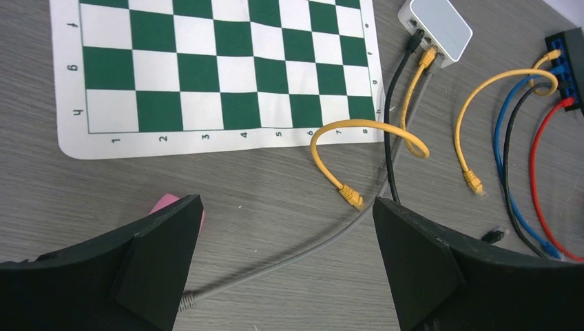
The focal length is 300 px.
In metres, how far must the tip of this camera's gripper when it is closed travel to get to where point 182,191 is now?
0.152

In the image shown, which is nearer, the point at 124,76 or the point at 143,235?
the point at 143,235

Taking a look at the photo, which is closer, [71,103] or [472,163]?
[71,103]

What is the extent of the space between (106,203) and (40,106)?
0.090m

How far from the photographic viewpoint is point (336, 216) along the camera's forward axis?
0.329 m

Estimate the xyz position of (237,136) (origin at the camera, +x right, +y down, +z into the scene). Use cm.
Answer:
(-5.3, -2.9, 29.1)

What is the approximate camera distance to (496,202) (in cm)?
44.0

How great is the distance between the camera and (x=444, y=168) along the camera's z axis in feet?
1.322

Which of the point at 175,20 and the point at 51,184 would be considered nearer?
the point at 51,184

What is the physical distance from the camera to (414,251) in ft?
0.335

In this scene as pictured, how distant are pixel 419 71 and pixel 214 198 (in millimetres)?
305

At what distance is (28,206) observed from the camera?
223 millimetres

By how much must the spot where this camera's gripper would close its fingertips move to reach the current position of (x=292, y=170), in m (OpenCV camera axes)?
(0.004, -0.014, 0.163)

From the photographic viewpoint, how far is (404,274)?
0.363 feet

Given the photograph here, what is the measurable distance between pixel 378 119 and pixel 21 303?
35.5cm

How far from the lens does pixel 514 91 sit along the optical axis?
1.507 ft

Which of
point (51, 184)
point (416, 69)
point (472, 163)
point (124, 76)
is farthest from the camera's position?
point (472, 163)

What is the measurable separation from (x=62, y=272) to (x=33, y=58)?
0.835ft

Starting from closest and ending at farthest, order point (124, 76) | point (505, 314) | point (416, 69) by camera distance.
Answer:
point (505, 314)
point (124, 76)
point (416, 69)

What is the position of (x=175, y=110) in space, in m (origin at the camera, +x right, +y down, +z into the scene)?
(-0.106, -0.051, 0.270)

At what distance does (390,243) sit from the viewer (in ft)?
0.410

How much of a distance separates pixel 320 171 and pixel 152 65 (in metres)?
0.193

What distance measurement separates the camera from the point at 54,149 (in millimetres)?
232

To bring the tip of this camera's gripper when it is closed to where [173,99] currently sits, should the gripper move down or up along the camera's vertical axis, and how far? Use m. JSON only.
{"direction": "up", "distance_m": 0.079}

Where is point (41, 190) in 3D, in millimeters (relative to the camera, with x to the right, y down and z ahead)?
(-192, 19, 226)

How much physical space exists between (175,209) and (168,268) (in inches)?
0.93

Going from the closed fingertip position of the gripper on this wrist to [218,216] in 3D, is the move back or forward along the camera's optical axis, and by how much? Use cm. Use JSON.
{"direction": "forward", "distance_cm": 12.9}
